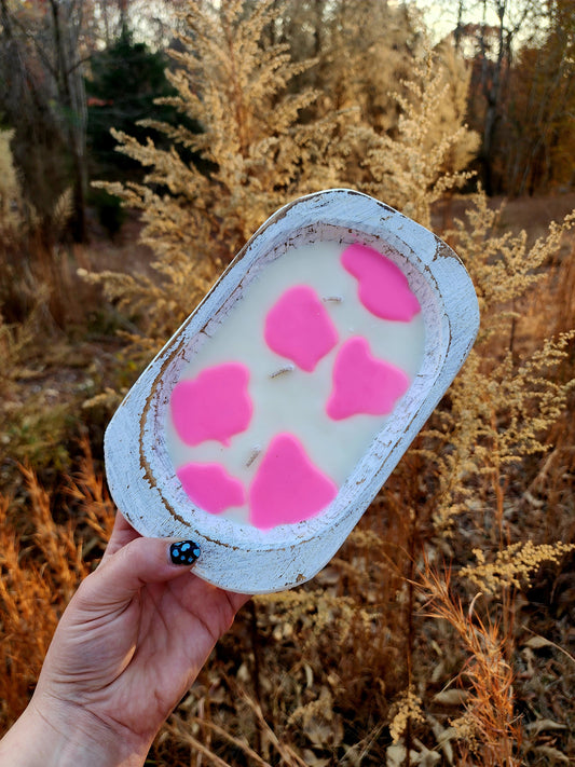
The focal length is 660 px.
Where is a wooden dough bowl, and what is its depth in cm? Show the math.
Position in the image: (156, 383)
Edge pixels: (182, 535), (422, 228)
Span in pixels = √((422 - 182)² + (535 - 228)²) = 390 px
Actual span ≈ 20.7 cm
Distance = focal length · actual span / span in pixels = 660 · 20.7 / 390 = 35.0 cm
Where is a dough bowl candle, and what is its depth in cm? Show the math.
Position in the image: (292, 391)
Edge pixels: (182, 536), (419, 226)
Span in pixels = √((419 - 182)² + (536 - 226)²) = 390 px
Actual span ≈ 21.3 cm
Distance = focal length · actual span / span in pixels = 660 · 21.3 / 390 = 36.0 cm
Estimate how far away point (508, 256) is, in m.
0.451
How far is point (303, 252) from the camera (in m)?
0.375
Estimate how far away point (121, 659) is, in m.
0.374
